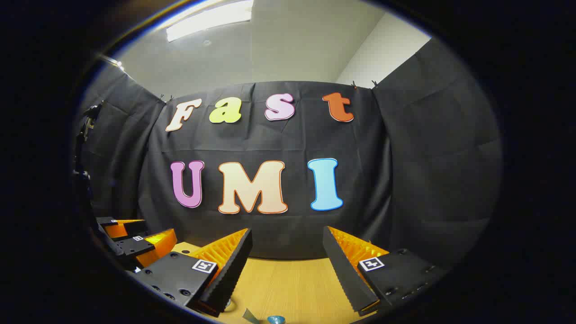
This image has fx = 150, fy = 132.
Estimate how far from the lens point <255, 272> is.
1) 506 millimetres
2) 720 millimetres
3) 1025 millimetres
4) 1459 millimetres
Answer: 1
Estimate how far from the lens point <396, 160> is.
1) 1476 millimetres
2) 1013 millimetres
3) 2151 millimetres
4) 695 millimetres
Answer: 4
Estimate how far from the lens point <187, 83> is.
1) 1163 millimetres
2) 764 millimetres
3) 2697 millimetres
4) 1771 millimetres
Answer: 4
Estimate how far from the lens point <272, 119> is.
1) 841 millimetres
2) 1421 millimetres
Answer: 1
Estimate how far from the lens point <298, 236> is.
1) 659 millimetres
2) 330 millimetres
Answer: 1
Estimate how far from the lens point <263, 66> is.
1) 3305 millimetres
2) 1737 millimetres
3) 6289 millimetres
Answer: 2
